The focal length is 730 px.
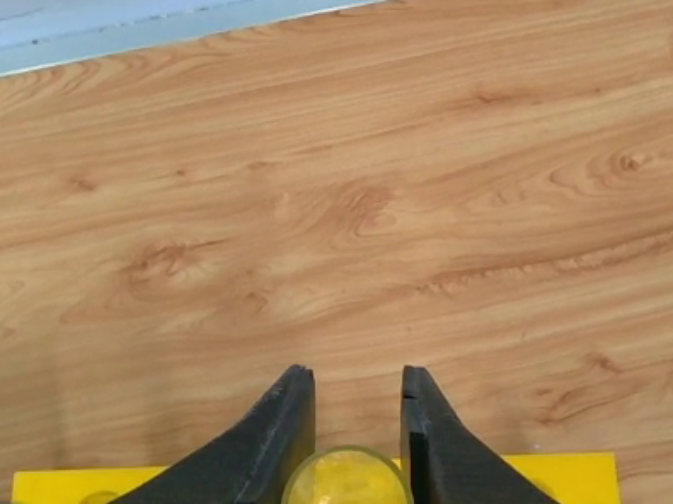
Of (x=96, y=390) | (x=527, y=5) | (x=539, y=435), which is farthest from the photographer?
(x=527, y=5)

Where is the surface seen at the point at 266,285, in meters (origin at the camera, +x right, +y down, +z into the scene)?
(-0.037, 0.019, 0.405)

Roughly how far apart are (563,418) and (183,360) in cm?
20.0

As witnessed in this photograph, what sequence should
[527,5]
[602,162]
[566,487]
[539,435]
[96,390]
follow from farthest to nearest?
[527,5] → [602,162] → [96,390] → [539,435] → [566,487]

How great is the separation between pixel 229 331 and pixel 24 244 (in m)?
0.130

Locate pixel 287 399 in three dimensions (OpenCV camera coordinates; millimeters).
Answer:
(-8, 25, 124)

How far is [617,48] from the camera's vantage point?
456mm

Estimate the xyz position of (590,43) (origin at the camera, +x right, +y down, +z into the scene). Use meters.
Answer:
(0.161, -0.131, 0.458)

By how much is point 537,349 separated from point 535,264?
0.049 metres

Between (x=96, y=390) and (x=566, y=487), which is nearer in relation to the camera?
(x=566, y=487)

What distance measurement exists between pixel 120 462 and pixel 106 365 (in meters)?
0.052

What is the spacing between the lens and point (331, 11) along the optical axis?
47.9 cm

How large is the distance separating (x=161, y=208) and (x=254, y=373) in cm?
11.4

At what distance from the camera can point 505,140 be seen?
43.3 cm

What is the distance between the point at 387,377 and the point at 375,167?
125mm

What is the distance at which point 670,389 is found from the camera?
1.201ft

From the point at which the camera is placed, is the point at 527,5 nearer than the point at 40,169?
No

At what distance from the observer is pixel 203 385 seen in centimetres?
38.4

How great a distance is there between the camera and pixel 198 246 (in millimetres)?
417

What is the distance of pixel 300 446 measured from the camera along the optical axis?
0.411 feet

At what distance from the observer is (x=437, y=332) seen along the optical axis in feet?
1.271

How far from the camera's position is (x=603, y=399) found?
36.6 cm

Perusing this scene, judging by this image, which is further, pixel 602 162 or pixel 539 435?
pixel 602 162
